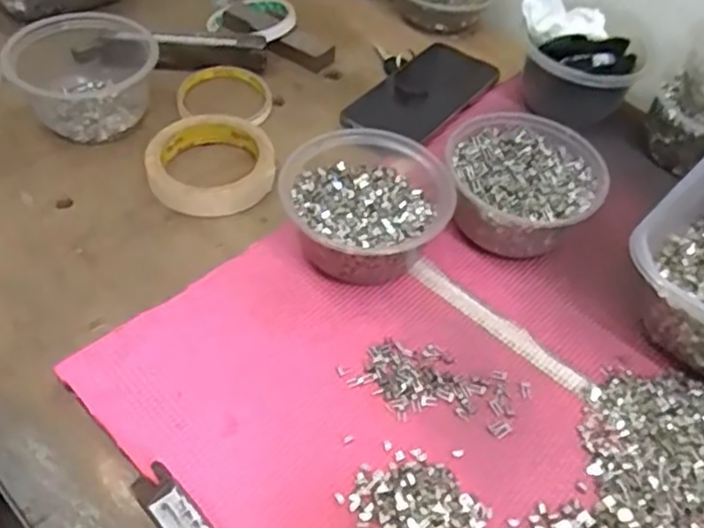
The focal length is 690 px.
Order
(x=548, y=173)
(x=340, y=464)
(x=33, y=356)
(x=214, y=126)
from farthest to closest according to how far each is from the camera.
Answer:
(x=214, y=126) → (x=548, y=173) → (x=33, y=356) → (x=340, y=464)

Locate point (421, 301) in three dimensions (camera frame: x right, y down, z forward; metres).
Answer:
(0.048, 0.026, 0.474)

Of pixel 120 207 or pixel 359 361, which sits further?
pixel 120 207

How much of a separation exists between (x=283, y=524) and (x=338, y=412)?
2.92 inches

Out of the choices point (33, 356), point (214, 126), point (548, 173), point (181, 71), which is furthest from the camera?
point (181, 71)

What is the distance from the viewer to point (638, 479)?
392 mm

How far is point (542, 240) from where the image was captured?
1.551 ft

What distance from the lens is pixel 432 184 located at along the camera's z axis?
493mm

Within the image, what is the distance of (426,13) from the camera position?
0.688 meters

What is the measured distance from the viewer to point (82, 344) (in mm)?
439

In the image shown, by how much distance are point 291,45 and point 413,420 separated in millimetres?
402

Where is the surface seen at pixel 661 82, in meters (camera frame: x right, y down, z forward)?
(0.264, -0.154, 0.584)

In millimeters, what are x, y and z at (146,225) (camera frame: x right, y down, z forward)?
(-155, -29, 522)

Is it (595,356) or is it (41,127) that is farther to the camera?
(41,127)

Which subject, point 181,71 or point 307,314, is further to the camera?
point 181,71

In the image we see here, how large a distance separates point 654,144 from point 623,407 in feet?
0.853

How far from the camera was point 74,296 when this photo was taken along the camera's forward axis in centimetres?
47.3

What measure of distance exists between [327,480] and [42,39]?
449 mm

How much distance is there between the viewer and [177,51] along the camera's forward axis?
631 millimetres

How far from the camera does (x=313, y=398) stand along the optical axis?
1.378 feet

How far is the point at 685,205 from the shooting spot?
45.6cm

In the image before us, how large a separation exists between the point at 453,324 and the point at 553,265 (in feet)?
0.316

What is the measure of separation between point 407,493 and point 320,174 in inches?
8.79
